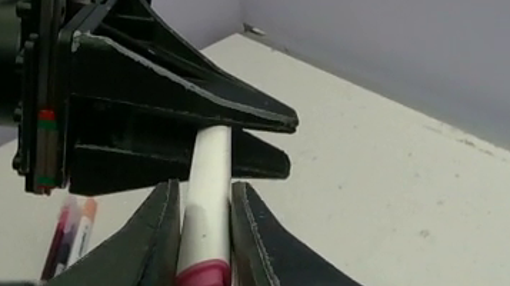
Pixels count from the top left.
What depth does the camera see the pink highlighter seen at (x=205, y=269) at? Give it in millimetres. A rough figure will do. Leave out the unit.
118
